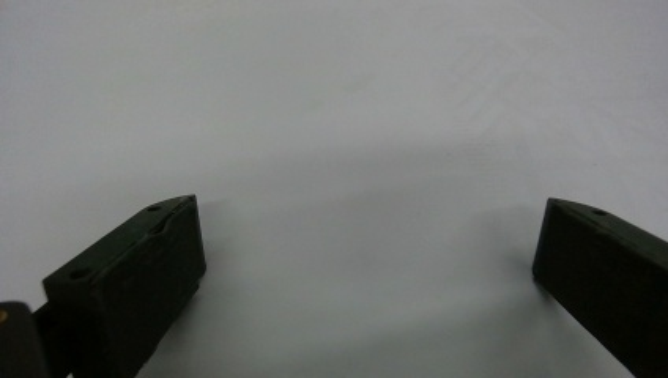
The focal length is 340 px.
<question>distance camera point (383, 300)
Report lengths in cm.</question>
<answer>Roughly 10.6 cm.</answer>
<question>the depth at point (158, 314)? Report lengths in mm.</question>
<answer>Roughly 70 mm.</answer>
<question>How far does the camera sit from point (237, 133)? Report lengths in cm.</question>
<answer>Roughly 13.3 cm.</answer>
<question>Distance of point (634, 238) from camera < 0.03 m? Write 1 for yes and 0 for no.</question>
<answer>0</answer>
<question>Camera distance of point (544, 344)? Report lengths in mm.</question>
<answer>Roughly 101 mm.</answer>
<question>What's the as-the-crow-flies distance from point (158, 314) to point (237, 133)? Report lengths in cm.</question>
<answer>Roughly 7.9 cm.</answer>
